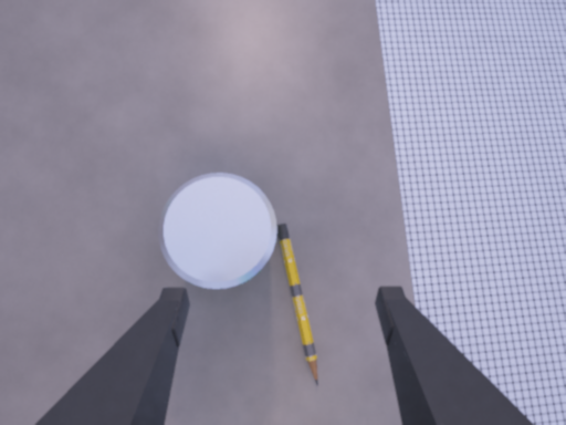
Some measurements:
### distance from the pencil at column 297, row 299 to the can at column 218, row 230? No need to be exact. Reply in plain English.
Estimated: 5 inches.

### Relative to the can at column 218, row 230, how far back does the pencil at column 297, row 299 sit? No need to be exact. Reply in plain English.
Roughly 4 inches farther from the camera.

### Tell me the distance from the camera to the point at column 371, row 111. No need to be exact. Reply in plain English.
Roughly 14 inches from the viewpoint.

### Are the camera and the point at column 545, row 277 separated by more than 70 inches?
No.

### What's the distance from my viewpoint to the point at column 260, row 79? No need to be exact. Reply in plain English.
About 14 inches from the camera.

